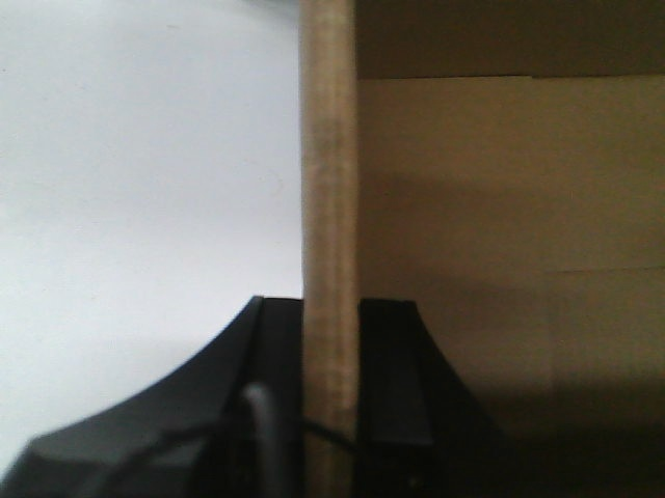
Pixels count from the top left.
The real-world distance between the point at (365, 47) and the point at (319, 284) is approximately 24 cm.
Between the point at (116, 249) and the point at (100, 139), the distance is 9 cm.
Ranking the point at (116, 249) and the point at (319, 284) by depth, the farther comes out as the point at (116, 249).
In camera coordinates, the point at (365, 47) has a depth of 29 cm.
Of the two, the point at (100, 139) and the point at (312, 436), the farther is the point at (100, 139).
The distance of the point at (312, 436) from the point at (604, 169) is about 31 cm.
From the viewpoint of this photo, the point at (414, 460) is 7 cm away.
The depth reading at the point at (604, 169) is 32 cm.
